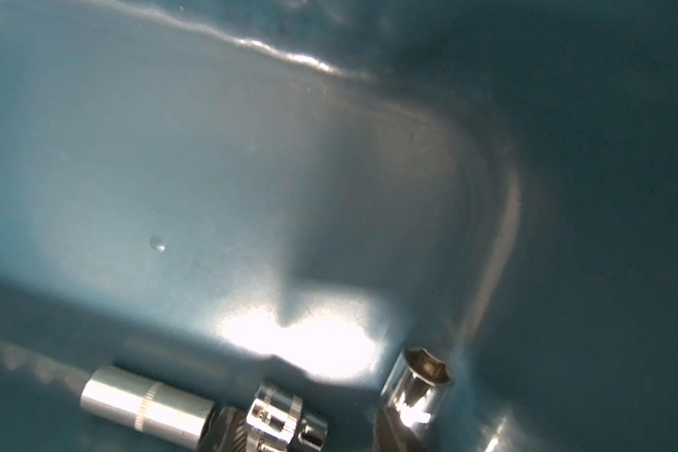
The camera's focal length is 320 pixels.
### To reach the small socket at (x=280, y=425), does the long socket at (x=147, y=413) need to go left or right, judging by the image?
right

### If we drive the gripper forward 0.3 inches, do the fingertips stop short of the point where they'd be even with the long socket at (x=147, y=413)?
yes

